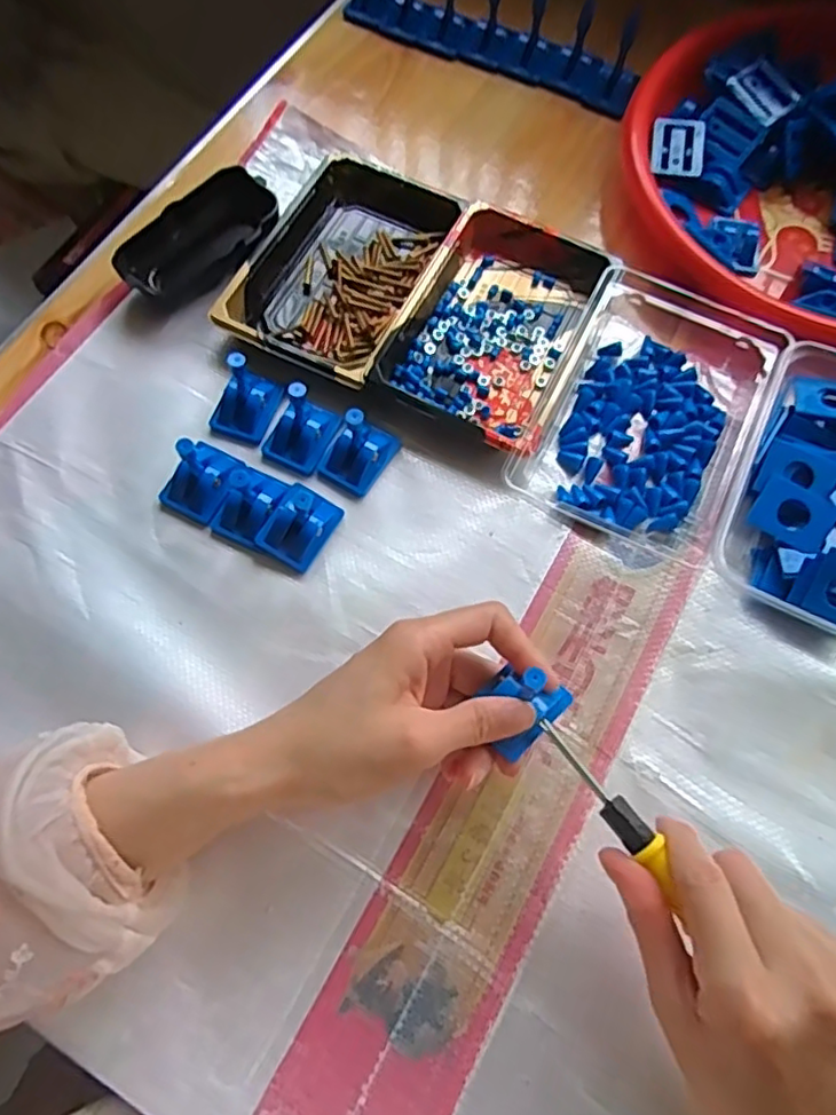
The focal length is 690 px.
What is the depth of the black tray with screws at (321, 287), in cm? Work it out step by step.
Endpoints: (390, 172), (280, 358)
Physical size ≈ 14.2 cm
Apparent size = √((390 - 280)² + (358 - 172)²) = 216 px
Depth = focal length × physical size / apparent size = 690 × 14.2 / 216 = 45.4 cm
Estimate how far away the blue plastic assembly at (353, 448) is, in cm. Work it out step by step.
Endpoints: (363, 412), (319, 478)
Physical size ≈ 4.5 cm
Apparent size = √((363 - 319)² + (478 - 412)²) = 79 px
Depth = focal length × physical size / apparent size = 690 × 4.5 / 79 = 39.3 cm
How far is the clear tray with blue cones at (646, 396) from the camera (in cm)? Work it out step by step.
Endpoints: (712, 304), (608, 550)
Physical size ≈ 16.0 cm
Apparent size = √((712 - 608)² + (550 - 304)²) = 267 px
Depth = focal length × physical size / apparent size = 690 × 16.0 / 267 = 41.3 cm
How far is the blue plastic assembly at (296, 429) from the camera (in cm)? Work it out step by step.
Endpoints: (305, 385), (271, 463)
Physical size ≈ 4.9 cm
Apparent size = √((305 - 271)² + (463 - 385)²) = 85 px
Depth = focal length × physical size / apparent size = 690 × 4.9 / 85 = 39.8 cm
